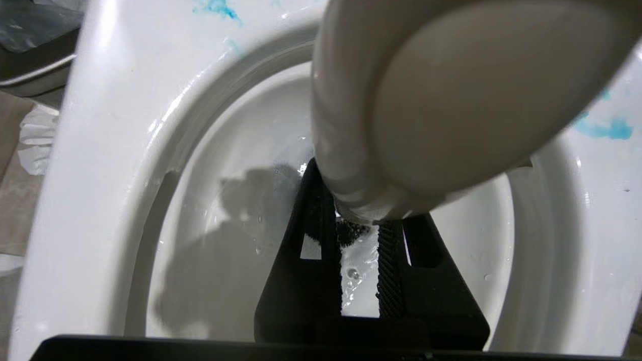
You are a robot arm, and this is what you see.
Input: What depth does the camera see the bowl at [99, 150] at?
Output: 17.1 centimeters
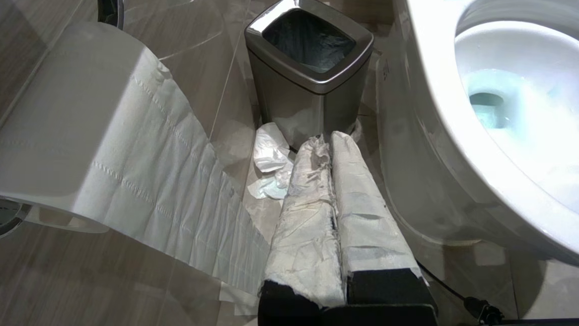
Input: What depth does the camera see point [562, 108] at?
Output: 54.9 centimeters
